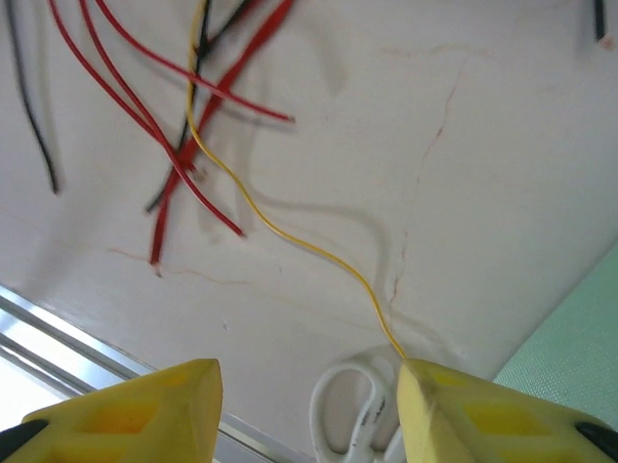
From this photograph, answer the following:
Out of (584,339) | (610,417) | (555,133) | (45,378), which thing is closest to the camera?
(610,417)

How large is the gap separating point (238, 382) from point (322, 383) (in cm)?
5.2

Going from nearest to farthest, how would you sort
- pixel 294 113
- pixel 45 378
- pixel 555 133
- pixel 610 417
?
pixel 610 417 → pixel 555 133 → pixel 294 113 → pixel 45 378

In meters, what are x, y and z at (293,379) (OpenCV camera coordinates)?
(-0.009, 0.083, 0.225)

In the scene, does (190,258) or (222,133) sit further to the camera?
(190,258)

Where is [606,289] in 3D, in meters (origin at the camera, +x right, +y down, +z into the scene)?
(0.109, 0.021, 0.148)

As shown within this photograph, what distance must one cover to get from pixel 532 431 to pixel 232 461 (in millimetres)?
229

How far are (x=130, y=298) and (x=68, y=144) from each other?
0.099 metres

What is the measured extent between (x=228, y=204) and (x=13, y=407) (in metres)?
0.248

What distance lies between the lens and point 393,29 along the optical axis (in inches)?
6.85

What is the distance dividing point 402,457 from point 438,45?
20.1 centimetres

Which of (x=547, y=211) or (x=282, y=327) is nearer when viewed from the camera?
(x=547, y=211)

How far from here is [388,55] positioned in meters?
0.177

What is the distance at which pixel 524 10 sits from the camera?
159 mm

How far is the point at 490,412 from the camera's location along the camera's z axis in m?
0.073

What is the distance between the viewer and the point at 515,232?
6.96 inches

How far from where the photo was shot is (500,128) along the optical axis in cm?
17.0

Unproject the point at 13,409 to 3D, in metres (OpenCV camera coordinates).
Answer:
(-0.224, 0.135, 0.299)

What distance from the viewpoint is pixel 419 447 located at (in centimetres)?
7.8

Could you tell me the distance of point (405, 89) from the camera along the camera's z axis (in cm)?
17.8

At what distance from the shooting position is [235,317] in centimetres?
22.7

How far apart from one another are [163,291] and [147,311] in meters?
0.020

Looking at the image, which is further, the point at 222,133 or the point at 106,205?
the point at 106,205
